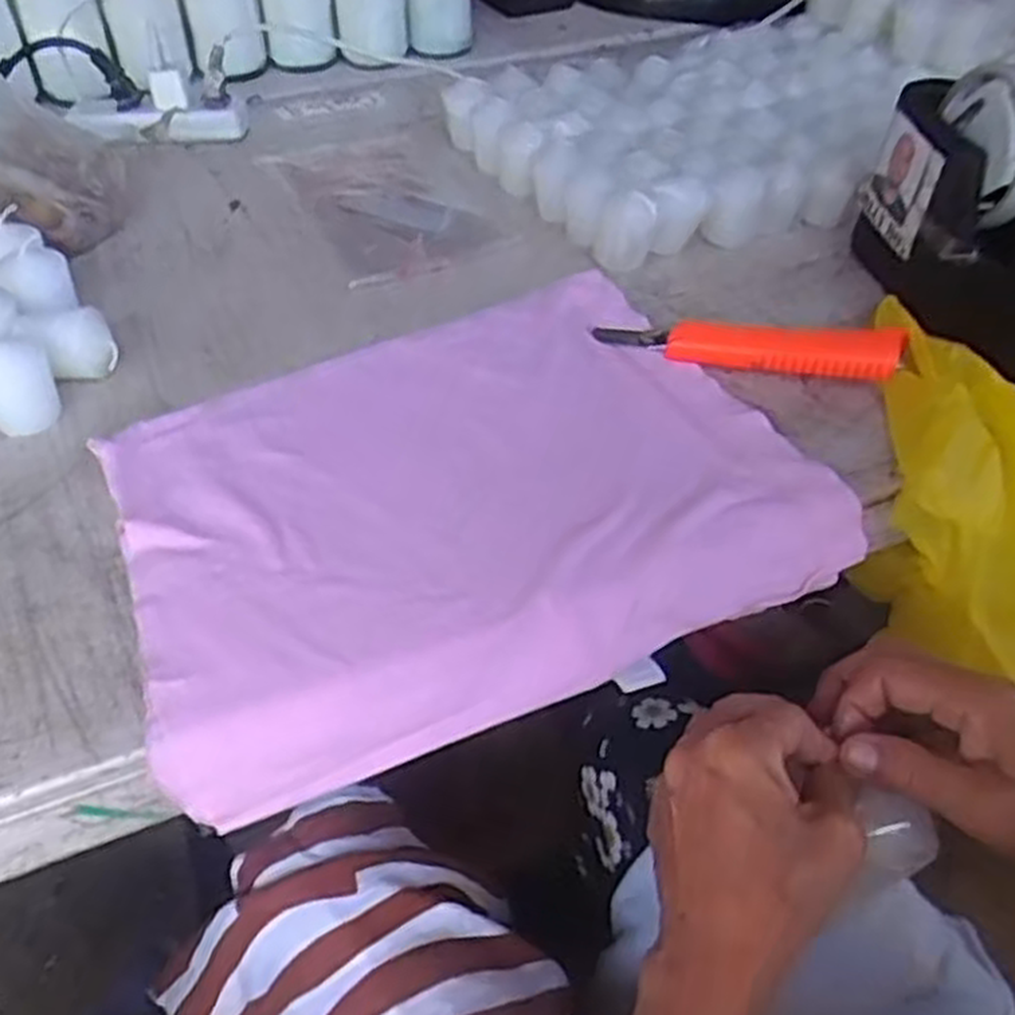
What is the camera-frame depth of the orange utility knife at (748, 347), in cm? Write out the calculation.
Edges: (595, 339), (906, 349)
Real span parallel to the image plane ≈ 16.8 cm
Span in pixels = sqrt((906 - 595)^2 + (349 - 339)^2) = 311 px
Focal length ≈ 930 px
Depth = focal length * real span / span in pixels = 930 * 16.8 / 311 = 50.2 cm
